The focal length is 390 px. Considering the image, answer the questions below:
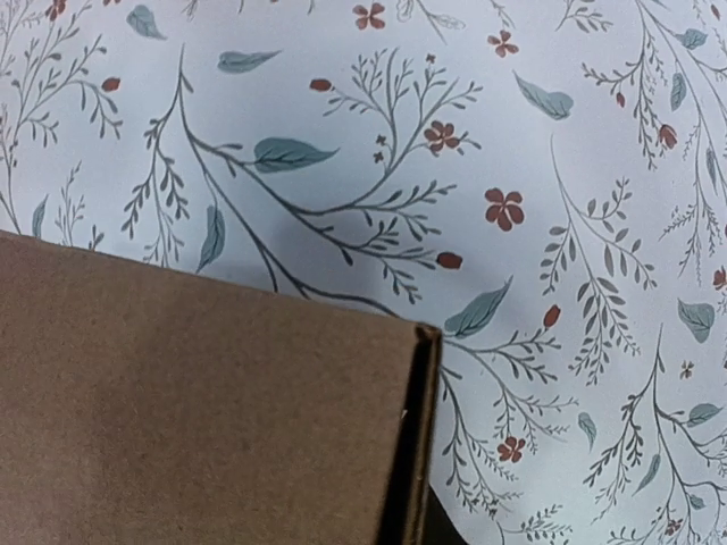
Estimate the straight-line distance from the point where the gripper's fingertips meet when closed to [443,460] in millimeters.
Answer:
75

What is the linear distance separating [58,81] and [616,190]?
0.881ft

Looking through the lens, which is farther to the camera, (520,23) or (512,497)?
(512,497)

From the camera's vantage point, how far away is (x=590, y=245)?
140 millimetres

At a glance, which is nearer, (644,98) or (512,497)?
(644,98)

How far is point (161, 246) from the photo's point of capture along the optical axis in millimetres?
146

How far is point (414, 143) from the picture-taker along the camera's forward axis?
0.453ft

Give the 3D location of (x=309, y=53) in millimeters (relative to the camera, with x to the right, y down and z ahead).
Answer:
(-22, -85, 135)

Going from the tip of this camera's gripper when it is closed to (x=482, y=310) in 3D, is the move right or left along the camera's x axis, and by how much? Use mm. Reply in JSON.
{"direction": "right", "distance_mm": 44}

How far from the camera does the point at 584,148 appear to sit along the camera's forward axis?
0.444 ft

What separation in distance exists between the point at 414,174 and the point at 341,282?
48 mm

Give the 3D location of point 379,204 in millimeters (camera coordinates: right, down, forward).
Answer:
(5, -24, 141)

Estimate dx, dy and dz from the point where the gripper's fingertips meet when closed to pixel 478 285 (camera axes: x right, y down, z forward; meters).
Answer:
(0.042, -0.047, 0.051)

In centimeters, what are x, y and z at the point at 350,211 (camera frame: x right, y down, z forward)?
(-0.5, -2.2, 14.2)

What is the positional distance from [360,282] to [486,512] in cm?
12.9

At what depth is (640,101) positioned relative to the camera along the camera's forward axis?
13.1 cm

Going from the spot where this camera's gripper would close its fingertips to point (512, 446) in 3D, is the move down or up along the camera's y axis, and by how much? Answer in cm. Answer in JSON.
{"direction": "down", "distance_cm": 2.6}

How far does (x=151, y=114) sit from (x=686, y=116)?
24.5cm

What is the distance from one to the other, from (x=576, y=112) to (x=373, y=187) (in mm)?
90

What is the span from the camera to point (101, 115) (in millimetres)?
140

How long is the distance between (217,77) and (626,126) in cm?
17.3

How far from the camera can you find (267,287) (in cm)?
14.6

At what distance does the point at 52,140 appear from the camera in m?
0.141

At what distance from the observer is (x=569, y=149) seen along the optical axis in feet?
0.445
